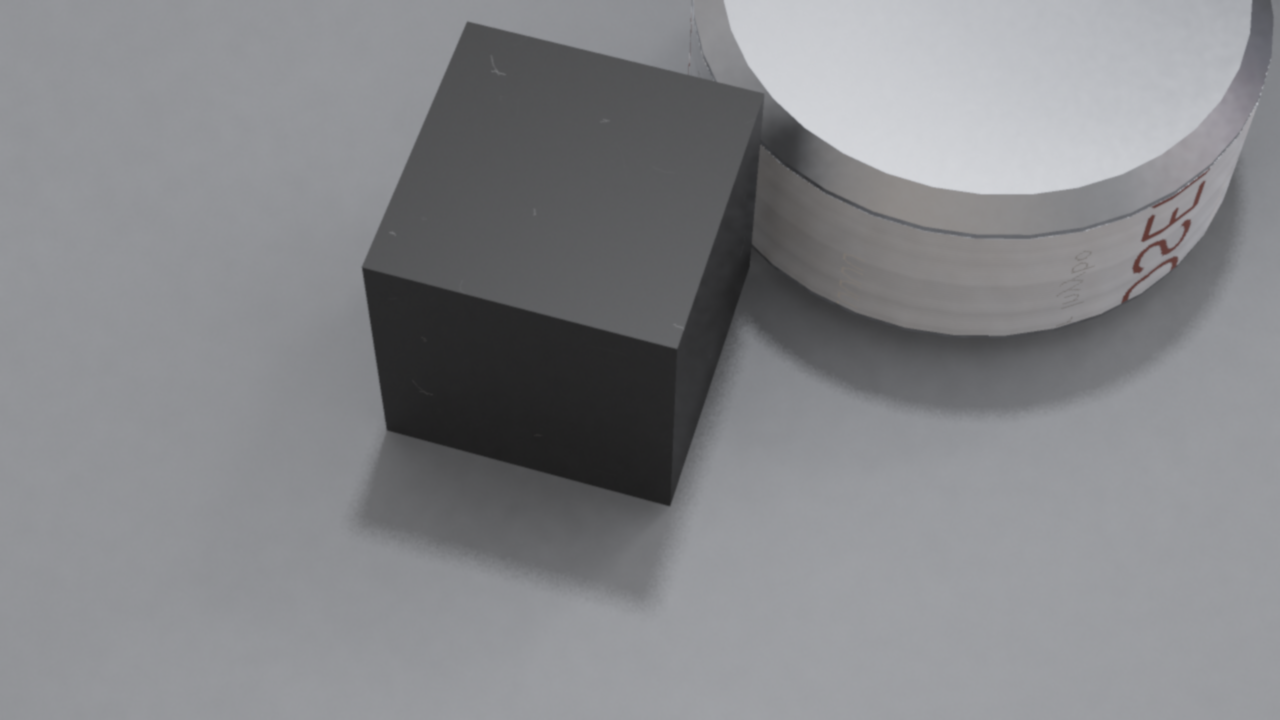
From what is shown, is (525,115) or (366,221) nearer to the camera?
(525,115)

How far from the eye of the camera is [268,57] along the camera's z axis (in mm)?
400

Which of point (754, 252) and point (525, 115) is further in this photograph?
point (754, 252)

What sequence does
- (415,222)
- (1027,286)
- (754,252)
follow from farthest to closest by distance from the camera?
(754,252)
(1027,286)
(415,222)

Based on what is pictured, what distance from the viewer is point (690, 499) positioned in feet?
1.178

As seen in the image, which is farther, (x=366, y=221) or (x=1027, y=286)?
(x=366, y=221)

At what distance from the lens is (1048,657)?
0.347 metres

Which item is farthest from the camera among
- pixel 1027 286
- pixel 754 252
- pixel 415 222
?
pixel 754 252

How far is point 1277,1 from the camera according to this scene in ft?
1.339

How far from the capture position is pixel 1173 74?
0.356 metres

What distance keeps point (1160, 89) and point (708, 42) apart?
64 millimetres

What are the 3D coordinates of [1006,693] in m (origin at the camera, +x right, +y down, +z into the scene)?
(0.050, 0.046, 0.344)

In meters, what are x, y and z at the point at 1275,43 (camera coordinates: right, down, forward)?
(0.102, -0.051, 0.403)

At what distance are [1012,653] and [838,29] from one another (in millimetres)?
92

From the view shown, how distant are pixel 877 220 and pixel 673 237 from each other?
0.034 meters

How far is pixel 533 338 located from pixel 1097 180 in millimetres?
82

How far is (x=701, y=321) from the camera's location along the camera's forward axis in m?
0.339

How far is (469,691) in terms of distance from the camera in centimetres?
34.3

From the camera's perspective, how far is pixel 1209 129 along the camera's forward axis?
1.156 feet

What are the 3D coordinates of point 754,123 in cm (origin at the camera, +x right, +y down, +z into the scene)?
(1.6, -3.2, 34.1)

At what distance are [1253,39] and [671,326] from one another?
0.101 m

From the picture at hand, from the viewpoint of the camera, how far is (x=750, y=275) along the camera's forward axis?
37.9 centimetres

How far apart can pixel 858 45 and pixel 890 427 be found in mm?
55
